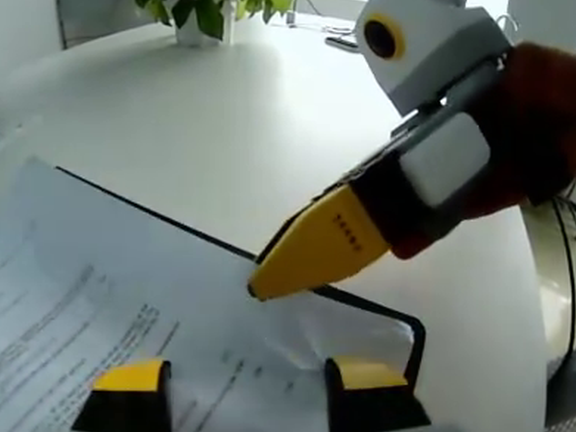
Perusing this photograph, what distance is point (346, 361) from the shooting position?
0.347ft

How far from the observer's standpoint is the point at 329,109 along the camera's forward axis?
1.140 ft

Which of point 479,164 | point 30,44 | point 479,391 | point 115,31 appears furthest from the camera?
point 115,31

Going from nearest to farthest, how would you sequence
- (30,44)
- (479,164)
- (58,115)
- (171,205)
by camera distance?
(479,164) < (171,205) < (58,115) < (30,44)

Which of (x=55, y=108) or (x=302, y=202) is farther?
(x=55, y=108)

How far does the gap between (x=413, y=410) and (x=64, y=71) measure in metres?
0.77

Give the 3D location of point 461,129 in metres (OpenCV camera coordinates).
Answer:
(0.059, -0.029, 0.090)

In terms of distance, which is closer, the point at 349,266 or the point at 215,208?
the point at 349,266

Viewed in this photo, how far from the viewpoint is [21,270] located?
0.434 ft

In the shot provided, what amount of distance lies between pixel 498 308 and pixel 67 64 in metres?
0.88

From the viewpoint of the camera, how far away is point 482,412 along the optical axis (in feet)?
0.36

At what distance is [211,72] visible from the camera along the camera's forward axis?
0.43 m

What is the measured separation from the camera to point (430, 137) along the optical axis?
3.67 inches

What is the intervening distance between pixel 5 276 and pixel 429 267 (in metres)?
0.26

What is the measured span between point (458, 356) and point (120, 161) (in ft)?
0.93

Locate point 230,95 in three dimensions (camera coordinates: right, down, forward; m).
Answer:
(-0.068, -0.150, 0.361)

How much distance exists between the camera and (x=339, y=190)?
10.2 centimetres

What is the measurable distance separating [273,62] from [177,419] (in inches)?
21.08

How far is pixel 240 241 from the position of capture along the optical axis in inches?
7.17

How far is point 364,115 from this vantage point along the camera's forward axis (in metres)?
0.35

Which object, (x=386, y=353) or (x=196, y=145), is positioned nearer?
(x=386, y=353)

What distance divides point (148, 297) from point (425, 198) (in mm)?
129

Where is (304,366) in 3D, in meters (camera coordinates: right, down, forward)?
(0.008, 0.062, 0.119)
